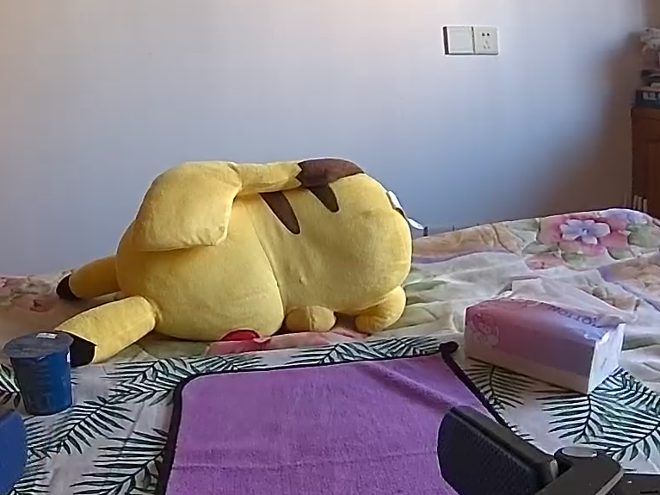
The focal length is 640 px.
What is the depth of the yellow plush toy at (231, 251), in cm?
77.9
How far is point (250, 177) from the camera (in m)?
0.79
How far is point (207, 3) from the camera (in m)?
1.63
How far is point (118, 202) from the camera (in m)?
1.76
